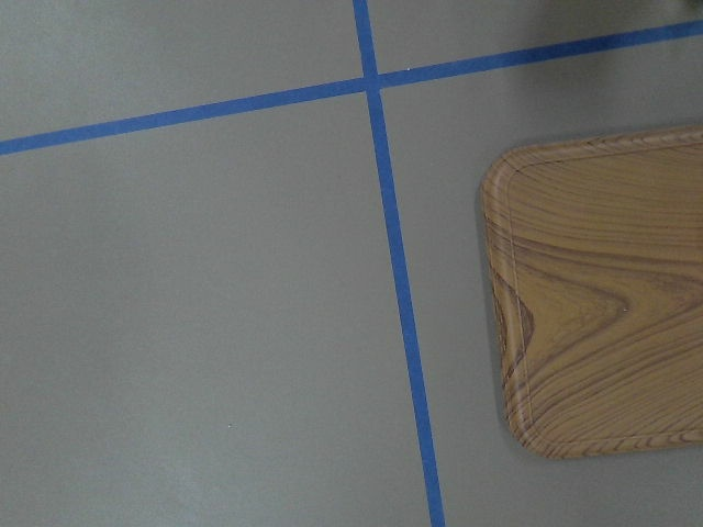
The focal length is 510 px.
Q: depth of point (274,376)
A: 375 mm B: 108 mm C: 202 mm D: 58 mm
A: A
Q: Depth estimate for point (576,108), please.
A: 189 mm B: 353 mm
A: B
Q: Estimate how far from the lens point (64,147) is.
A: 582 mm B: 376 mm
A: B
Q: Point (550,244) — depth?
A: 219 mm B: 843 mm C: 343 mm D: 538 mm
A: C
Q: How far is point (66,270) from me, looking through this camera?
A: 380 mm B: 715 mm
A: A
